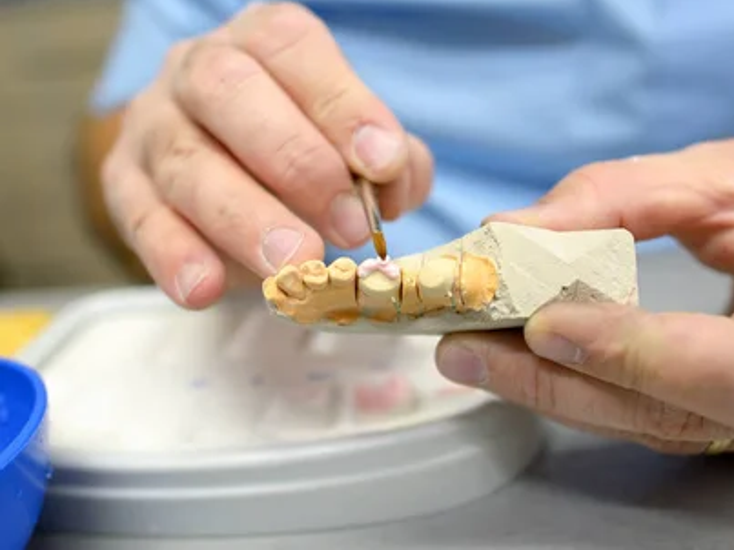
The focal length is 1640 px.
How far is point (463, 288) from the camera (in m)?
0.304
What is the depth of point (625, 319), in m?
0.302
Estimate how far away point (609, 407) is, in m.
0.320
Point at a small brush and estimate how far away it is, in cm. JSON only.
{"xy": [372, 213], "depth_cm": 34.5}
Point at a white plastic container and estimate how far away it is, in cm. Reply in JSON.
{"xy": [257, 423], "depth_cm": 34.5}
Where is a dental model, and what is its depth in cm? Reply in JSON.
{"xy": [459, 283], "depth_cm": 30.4}
